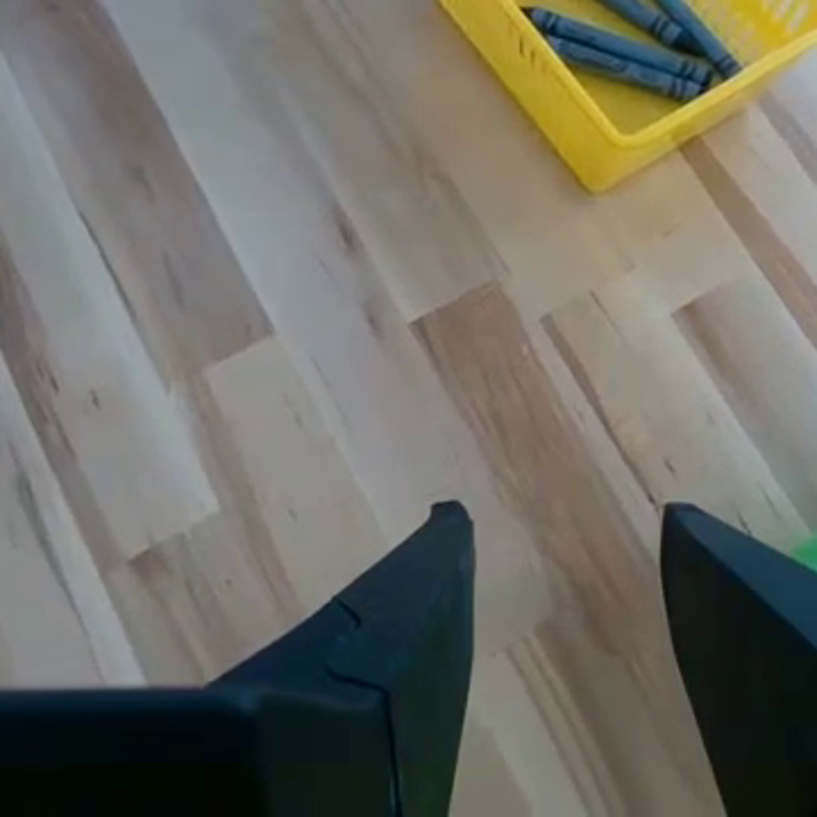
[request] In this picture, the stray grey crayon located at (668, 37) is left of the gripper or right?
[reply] Right.
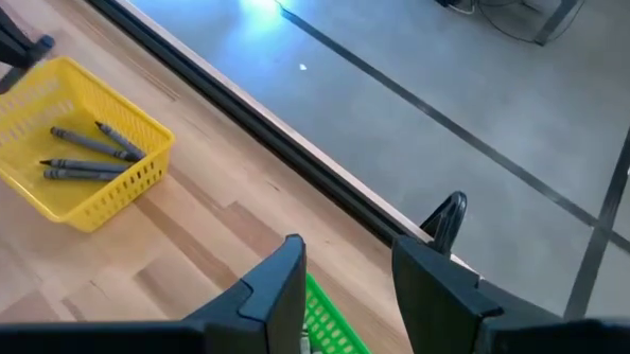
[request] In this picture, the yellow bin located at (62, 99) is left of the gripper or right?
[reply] Left.
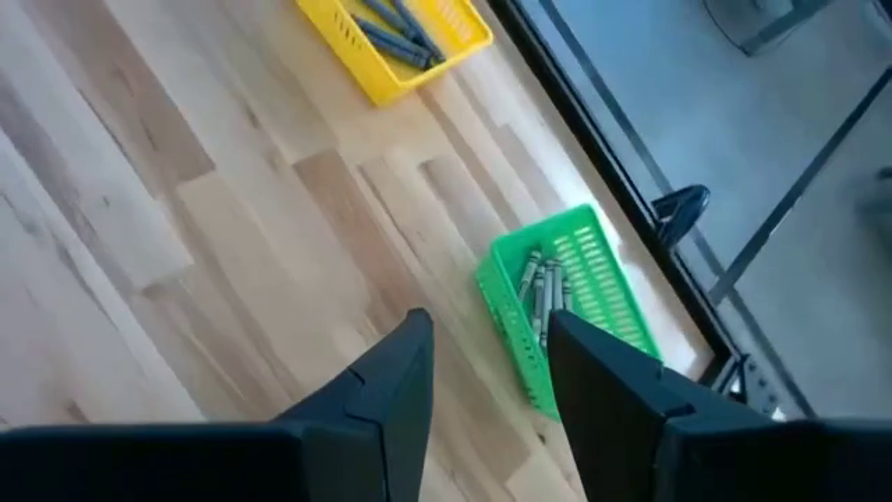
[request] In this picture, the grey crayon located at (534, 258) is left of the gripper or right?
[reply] Right.
